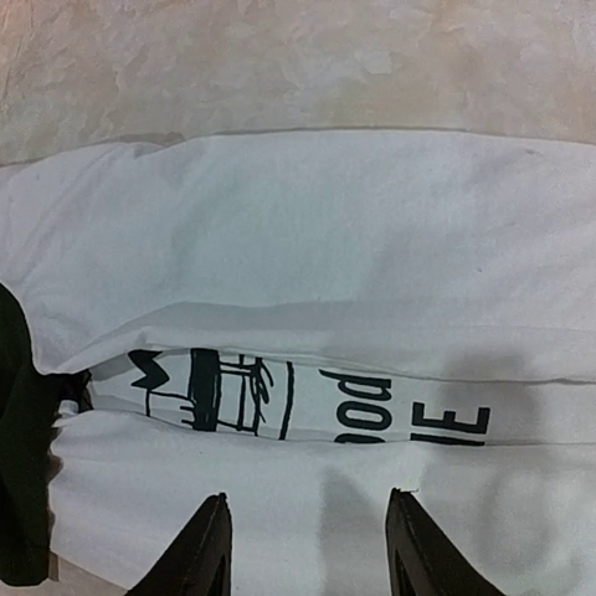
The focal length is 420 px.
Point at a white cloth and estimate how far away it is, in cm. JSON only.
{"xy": [407, 253], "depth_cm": 16.6}
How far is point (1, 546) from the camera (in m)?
0.178
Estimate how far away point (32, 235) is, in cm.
19.9
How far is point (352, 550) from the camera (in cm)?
15.4
